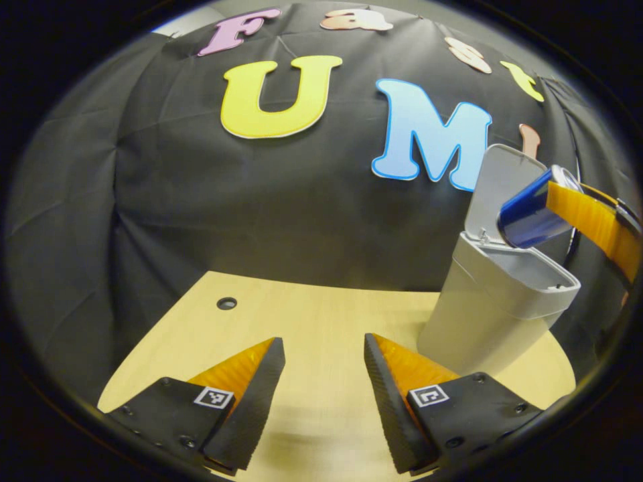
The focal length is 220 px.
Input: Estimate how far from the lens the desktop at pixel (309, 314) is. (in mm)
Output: That's 506 millimeters.
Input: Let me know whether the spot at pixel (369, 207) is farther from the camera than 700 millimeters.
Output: no
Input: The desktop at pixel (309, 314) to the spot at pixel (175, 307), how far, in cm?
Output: Looks like 36.5 centimeters.
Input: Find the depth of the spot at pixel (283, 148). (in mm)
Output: I'd say 493 millimeters.
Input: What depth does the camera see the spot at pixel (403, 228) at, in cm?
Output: Roughly 53.4 centimeters from the viewpoint.
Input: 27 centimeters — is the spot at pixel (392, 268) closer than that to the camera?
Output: no
